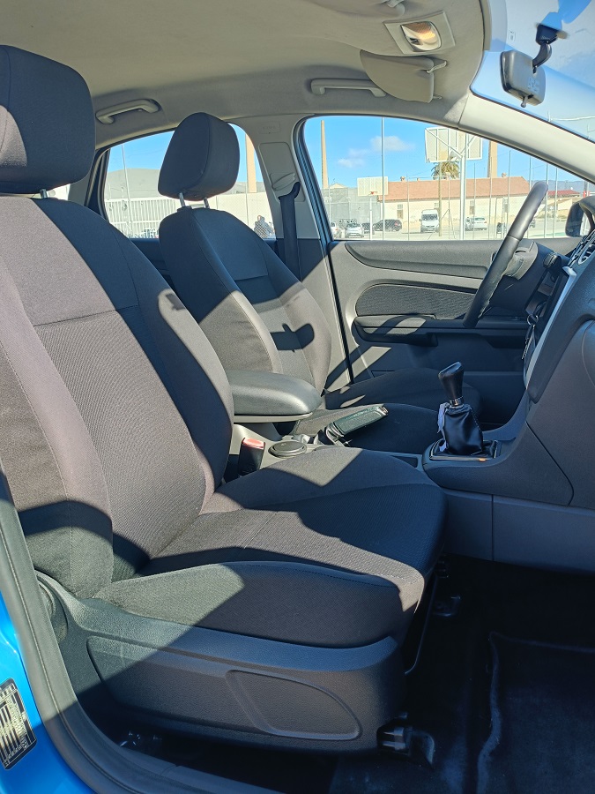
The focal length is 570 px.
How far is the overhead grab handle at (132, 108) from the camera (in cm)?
175.4
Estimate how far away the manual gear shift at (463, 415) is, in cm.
118.0
